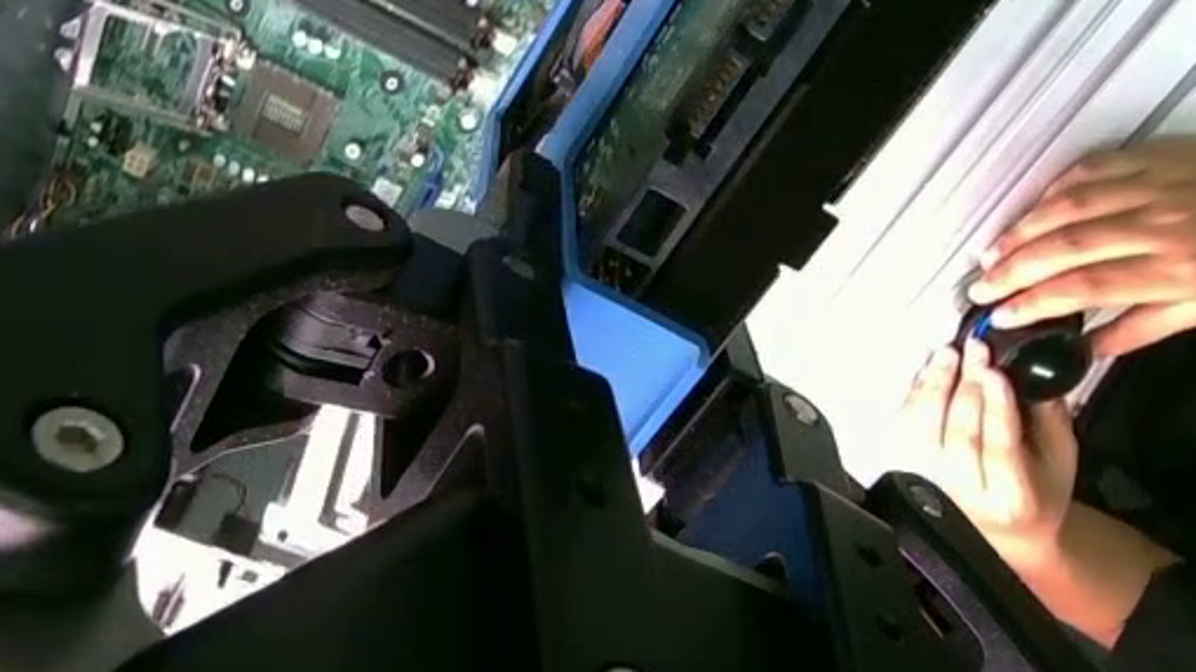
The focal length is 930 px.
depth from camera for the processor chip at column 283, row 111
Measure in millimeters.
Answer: The processor chip at column 283, row 111 is at a depth of 434 mm.
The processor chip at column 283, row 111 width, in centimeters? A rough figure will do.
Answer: The true width of the processor chip at column 283, row 111 is 4 cm.
